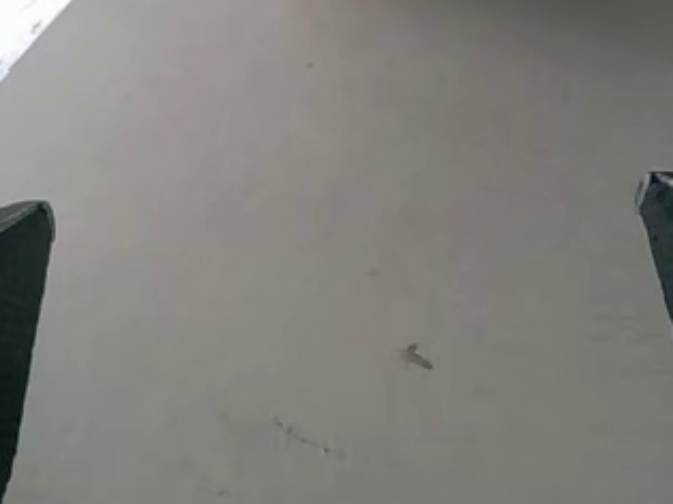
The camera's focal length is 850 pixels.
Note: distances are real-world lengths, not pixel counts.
How far would I have to move to get from the spot at column 26, row 226 to the spot at column 592, row 457 in a straight line?

Somewhere around 15.4 cm.

How far is it from the spot at column 374, row 455 over to the spot at column 588, row 414?

5.3 cm

Would the spot at column 592, row 457 be farther from the viewpoint than the spot at column 611, row 91? (Y/N)

N

How far back from the lens is the spot at column 26, row 226?

About 9.0 cm.

The spot at column 322, row 61 nearer to the lens than the spot at column 524, row 382? (Y/N)

N

